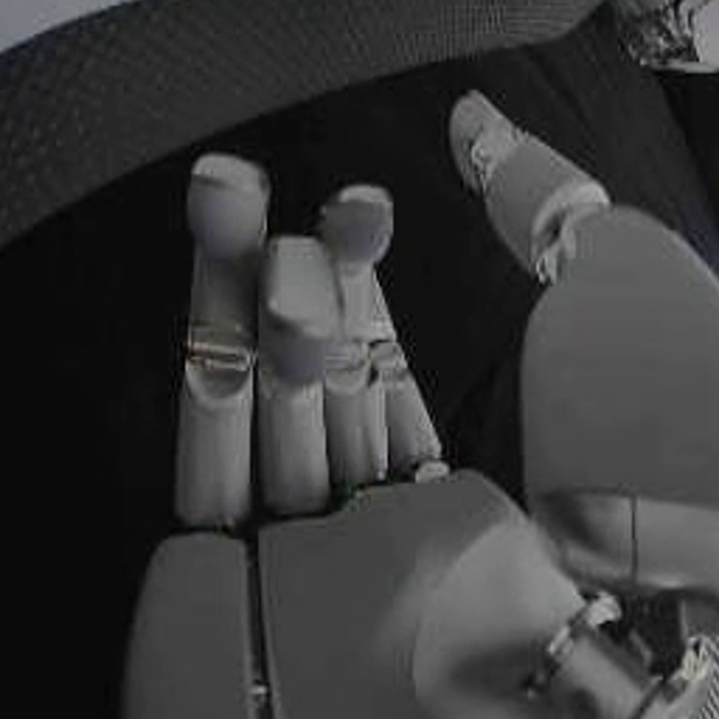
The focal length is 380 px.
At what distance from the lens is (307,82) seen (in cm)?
26.5

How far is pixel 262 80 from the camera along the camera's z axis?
8.95 inches

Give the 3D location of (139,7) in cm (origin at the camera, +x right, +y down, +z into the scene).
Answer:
(-10.5, -11.2, 12.3)

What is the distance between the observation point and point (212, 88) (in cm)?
20.3

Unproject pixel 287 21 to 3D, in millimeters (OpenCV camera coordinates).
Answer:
(-51, -156, 188)

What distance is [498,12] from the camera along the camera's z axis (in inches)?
12.80

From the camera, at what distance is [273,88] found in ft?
0.800

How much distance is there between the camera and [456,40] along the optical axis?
1.123ft

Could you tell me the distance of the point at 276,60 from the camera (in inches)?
8.52

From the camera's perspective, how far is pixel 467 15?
0.298 m

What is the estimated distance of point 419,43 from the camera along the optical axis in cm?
30.6

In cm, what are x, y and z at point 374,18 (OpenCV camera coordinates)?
(0.2, -19.8, 23.0)
